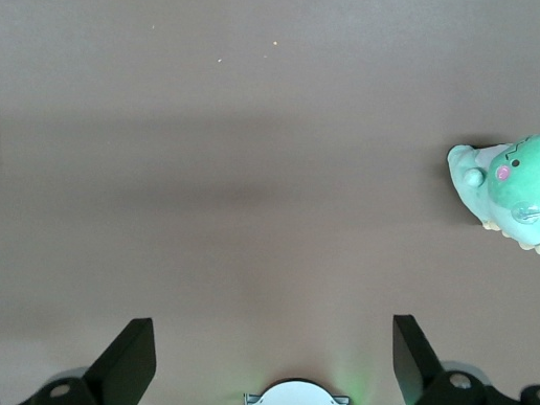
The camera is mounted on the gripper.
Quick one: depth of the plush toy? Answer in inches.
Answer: 17.0 inches.
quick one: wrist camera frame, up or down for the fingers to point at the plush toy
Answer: Up.
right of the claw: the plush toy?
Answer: Yes.
